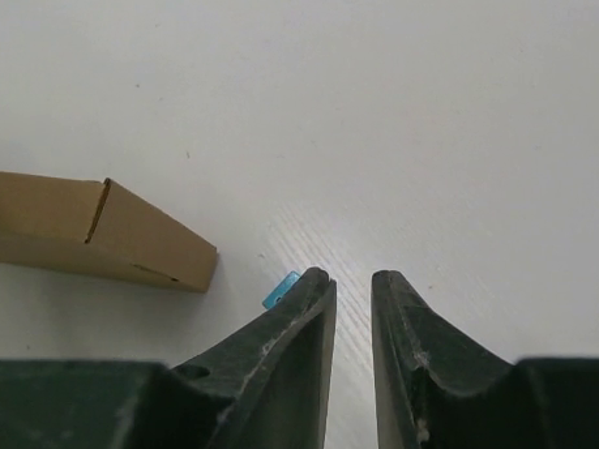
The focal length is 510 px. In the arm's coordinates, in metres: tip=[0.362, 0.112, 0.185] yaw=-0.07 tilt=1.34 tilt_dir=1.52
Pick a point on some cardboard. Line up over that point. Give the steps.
Cardboard: pixel (78, 226)
Spot straight below the gripper: (380, 381)
Error right in the image ≈ -0.124 m
Error up in the image ≈ 0.044 m
Image right, in the arm's axes = (cos(yaw), sin(yaw)) = (cos(-0.07), sin(-0.07)) = (0.998, -0.070)
Image up, in the arm's axes = (-sin(yaw), cos(yaw)) = (0.070, 0.998)
Move = error right × image right + error up × image up = -0.124 × (0.998, -0.070) + 0.044 × (0.070, 0.998) = (-0.121, 0.053) m
Goal = tip + move = (0.362, 0.112) + (-0.121, 0.053) = (0.241, 0.165) m
Length of the move = √((-0.121)² + 0.053²) = 0.132 m
Lined up to begin with (within 0.02 m)? 0.132 ≥ 0.02, so no
